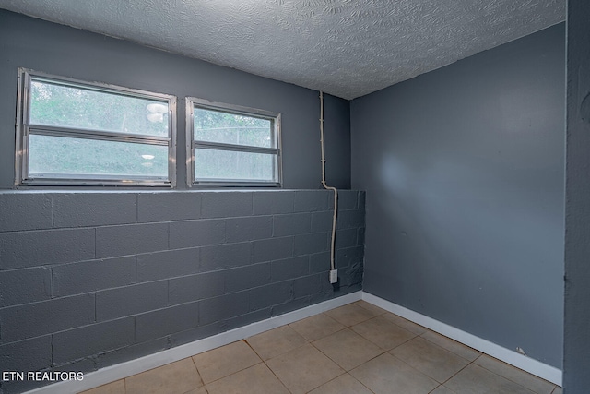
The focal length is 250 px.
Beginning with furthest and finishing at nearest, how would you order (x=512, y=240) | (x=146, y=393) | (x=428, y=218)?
1. (x=428, y=218)
2. (x=512, y=240)
3. (x=146, y=393)

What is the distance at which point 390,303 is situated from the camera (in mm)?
2684

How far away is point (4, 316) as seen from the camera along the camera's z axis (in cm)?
141

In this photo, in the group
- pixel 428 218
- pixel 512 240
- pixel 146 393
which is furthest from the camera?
pixel 428 218

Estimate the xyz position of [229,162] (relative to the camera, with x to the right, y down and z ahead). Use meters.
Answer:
(-0.61, -0.32, 2.35)

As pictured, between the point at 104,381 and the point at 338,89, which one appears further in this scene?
the point at 338,89

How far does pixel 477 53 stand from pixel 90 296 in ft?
10.8

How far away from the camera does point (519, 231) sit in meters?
1.84

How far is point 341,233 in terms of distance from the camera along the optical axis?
279 cm

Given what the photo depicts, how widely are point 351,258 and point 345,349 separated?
1.01m

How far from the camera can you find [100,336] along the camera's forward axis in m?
1.64

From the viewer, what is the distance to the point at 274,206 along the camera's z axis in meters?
2.33

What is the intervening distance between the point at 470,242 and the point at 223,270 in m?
2.04

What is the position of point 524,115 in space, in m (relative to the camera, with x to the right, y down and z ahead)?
(1.64, -0.58, 1.82)

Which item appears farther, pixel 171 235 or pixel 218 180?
pixel 218 180

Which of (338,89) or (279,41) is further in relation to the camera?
(338,89)

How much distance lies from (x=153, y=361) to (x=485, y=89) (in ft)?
10.5

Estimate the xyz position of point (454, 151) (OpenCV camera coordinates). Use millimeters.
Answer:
(1379, -389, 2193)

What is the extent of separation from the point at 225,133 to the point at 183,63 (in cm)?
63

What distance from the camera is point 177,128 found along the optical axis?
6.76 feet

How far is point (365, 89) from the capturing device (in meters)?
2.77

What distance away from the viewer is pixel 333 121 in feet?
9.75

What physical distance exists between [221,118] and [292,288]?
172cm
